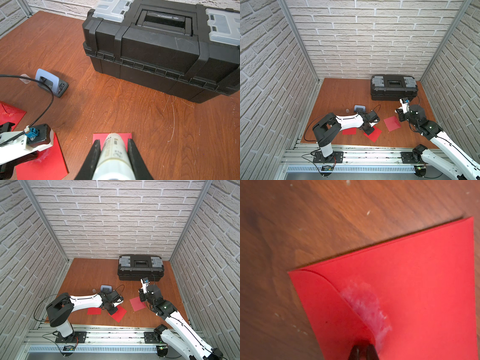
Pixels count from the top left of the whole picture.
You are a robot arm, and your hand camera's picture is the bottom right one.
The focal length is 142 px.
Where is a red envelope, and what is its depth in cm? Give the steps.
Position in the image: (405, 302)
Edge pixels: (318, 341), (474, 294)
Size in the image = √((474 − 318)² + (341 − 294)²) = 163 px
True size ≈ 10.9 cm
Depth = focal length × true size ÷ size in the image = 142 × 10.9 ÷ 163 = 9.5 cm
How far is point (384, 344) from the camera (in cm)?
9.6
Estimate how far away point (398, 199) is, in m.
0.080
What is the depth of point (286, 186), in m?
0.073
